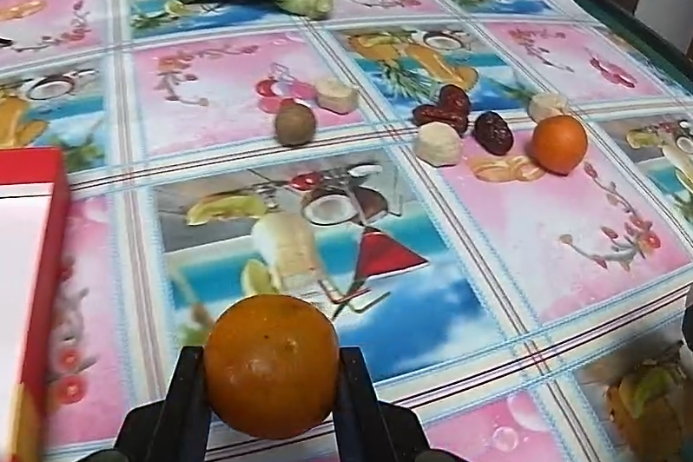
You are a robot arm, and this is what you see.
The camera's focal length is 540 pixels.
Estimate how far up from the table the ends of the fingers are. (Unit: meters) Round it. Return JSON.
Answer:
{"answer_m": 0.05}
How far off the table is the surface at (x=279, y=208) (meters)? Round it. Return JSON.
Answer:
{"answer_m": 0.00}
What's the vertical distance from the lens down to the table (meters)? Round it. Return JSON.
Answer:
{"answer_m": 0.17}
